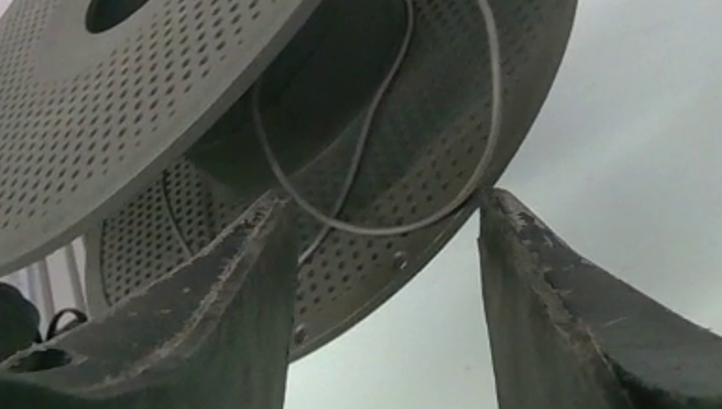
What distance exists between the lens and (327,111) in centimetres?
21.6

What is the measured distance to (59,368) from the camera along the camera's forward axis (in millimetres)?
73

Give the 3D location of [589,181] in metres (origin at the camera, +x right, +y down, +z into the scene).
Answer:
(0.157, -0.016, 0.549)

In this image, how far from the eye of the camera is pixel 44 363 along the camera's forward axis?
75 millimetres

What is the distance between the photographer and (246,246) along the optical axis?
0.111m

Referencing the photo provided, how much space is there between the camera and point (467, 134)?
0.620 feet

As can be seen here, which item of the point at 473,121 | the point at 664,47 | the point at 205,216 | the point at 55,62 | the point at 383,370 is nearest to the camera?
the point at 473,121

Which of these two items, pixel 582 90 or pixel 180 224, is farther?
pixel 582 90

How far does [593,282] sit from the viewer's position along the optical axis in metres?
0.099

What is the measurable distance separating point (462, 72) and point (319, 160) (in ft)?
0.150

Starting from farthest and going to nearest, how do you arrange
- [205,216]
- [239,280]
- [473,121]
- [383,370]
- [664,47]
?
[664,47], [383,370], [205,216], [473,121], [239,280]

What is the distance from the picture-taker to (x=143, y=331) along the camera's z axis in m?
0.084

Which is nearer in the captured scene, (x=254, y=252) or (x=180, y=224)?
(x=254, y=252)

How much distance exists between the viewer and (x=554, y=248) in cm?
11.0

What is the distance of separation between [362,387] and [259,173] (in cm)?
33.4

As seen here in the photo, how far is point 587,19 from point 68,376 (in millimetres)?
637

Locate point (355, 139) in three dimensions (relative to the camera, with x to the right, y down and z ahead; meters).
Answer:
(-0.001, -0.017, 0.212)

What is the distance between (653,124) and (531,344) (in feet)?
1.637

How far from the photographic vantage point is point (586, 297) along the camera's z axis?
94mm

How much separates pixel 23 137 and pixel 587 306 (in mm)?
157

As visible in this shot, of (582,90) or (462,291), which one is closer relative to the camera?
(462,291)

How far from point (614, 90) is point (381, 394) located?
27.4 centimetres

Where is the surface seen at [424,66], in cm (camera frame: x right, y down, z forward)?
(1.7, -3.6, 20.8)
